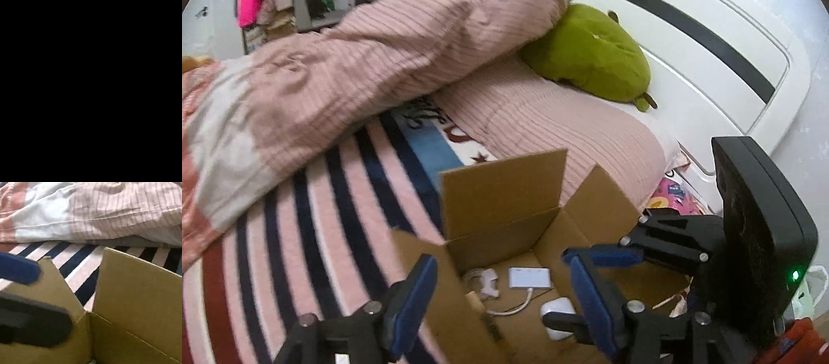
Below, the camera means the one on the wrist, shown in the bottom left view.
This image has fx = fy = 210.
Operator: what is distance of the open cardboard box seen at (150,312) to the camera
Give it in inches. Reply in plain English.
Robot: The open cardboard box seen at (150,312) is at a depth of 6.7 inches.
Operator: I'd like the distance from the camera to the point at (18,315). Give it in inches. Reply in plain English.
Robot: Measured from the camera, the point at (18,315) is 2.7 inches away.
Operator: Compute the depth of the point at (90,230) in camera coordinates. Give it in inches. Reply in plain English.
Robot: The distance from the camera to the point at (90,230) is 18.5 inches.
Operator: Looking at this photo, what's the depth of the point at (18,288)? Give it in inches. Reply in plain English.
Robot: The point at (18,288) is at a depth of 6.4 inches.
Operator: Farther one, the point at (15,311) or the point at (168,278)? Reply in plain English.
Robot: Between the point at (168,278) and the point at (15,311), the one that lies farther from the camera is the point at (168,278).
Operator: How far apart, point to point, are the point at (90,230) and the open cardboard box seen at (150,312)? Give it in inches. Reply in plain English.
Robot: The distance separating the point at (90,230) and the open cardboard box seen at (150,312) is roughly 13.0 inches.
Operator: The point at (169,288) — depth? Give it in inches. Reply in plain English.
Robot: The point at (169,288) lies at roughly 6.2 inches from the camera.
